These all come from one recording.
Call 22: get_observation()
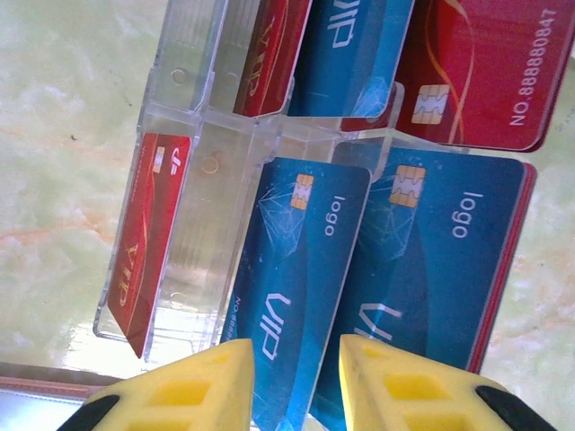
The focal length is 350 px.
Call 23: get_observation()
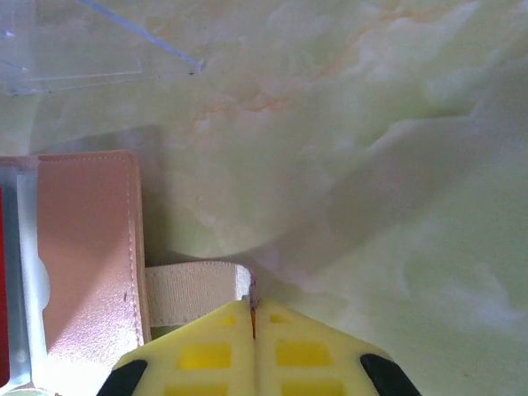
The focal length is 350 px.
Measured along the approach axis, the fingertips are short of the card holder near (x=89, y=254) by 24 mm.
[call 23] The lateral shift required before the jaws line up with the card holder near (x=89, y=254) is 54 mm to the left.
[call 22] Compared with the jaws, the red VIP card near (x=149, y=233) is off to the left.
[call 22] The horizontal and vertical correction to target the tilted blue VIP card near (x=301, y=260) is 2 mm to the right and 15 mm up.
